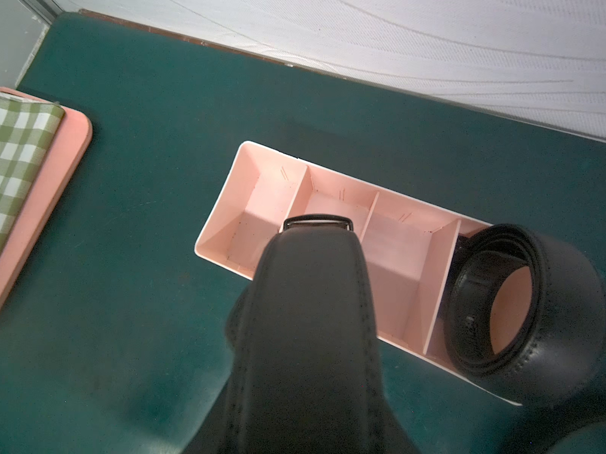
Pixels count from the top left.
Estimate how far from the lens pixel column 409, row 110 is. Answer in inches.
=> 13.4in
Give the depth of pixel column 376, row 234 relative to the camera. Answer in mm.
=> 298mm
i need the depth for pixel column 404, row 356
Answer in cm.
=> 27.5cm
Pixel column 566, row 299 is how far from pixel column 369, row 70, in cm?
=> 30.5cm
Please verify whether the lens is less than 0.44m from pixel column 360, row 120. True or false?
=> True
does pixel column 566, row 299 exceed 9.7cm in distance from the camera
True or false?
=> True
